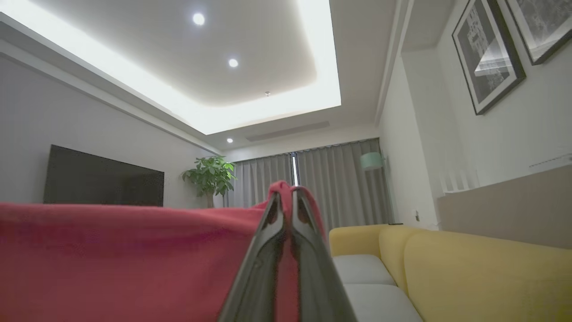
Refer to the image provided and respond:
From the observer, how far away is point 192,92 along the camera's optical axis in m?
2.929

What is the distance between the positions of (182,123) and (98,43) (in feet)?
4.236

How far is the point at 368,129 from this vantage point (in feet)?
11.989

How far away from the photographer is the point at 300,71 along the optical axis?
2.627 metres

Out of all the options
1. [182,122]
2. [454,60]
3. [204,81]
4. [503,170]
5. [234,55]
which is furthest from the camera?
[182,122]

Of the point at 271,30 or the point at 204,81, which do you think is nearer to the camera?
the point at 271,30

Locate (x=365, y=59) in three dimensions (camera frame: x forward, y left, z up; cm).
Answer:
(222.2, -80.4, 121.3)

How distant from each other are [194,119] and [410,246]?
3.323 meters

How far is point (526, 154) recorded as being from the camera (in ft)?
3.321

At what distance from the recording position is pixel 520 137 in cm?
103.4

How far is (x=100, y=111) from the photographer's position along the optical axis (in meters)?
2.349

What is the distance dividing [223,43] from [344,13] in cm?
118.4

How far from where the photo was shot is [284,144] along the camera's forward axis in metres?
4.024

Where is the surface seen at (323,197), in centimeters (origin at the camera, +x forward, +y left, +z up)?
(374.0, -63.4, -31.8)

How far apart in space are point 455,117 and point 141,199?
124.67 inches

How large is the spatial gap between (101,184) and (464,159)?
319.4cm

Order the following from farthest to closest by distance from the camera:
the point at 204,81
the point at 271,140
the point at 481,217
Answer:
1. the point at 271,140
2. the point at 204,81
3. the point at 481,217

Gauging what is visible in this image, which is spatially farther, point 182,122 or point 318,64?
point 182,122

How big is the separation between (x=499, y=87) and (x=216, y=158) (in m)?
3.332

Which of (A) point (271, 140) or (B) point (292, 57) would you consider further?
(A) point (271, 140)

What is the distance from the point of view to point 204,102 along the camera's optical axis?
3.180 metres

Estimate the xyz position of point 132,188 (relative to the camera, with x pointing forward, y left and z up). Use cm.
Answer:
(244.5, 172.6, -10.5)

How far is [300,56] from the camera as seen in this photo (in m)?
2.394
